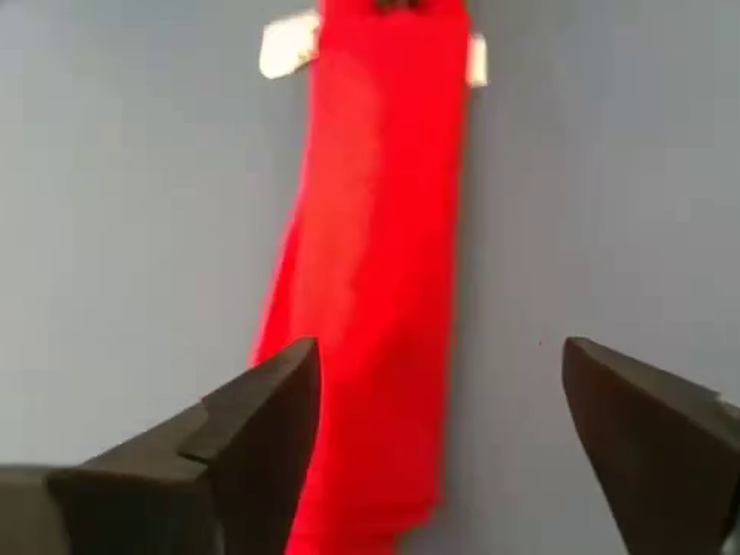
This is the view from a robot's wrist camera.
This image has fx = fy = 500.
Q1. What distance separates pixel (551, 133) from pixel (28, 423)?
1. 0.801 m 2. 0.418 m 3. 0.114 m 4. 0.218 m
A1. 4. 0.218 m

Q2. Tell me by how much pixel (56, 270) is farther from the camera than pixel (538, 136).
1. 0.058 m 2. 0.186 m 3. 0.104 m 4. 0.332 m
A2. 1. 0.058 m

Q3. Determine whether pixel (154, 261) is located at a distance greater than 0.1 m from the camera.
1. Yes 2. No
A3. 1. Yes

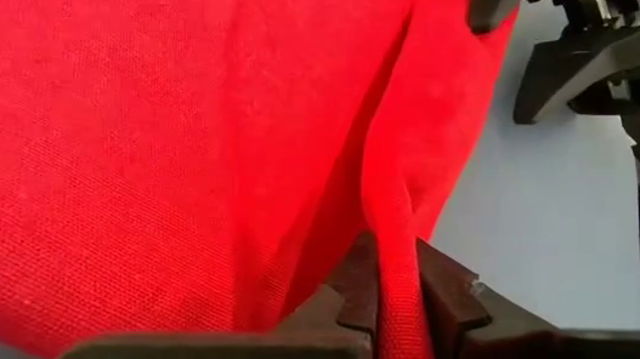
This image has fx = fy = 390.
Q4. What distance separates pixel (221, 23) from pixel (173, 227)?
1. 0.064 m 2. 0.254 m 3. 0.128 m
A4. 1. 0.064 m

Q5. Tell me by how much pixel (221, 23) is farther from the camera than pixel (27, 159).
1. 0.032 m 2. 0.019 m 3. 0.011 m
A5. 1. 0.032 m

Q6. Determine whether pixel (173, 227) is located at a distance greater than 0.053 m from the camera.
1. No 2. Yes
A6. 2. Yes

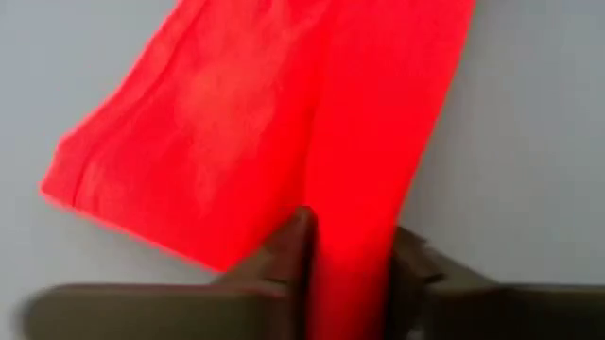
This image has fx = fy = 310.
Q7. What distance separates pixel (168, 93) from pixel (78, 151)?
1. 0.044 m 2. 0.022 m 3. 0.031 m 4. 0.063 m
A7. 1. 0.044 m

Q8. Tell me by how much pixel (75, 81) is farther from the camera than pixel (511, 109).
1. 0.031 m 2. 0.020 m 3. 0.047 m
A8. 1. 0.031 m

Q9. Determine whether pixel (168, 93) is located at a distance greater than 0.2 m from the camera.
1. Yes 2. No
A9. 2. No

